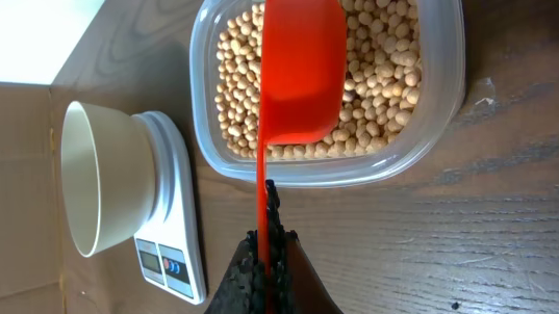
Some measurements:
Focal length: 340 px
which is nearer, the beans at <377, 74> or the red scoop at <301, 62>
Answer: The red scoop
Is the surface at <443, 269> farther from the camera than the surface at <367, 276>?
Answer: No
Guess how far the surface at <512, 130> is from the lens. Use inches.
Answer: 6.3 inches
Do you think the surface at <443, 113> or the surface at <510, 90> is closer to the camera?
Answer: The surface at <443, 113>
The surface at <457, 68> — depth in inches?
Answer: 4.5 inches
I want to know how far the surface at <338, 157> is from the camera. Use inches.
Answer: 6.8 inches
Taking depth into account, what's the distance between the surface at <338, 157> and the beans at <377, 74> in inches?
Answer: 1.7 inches
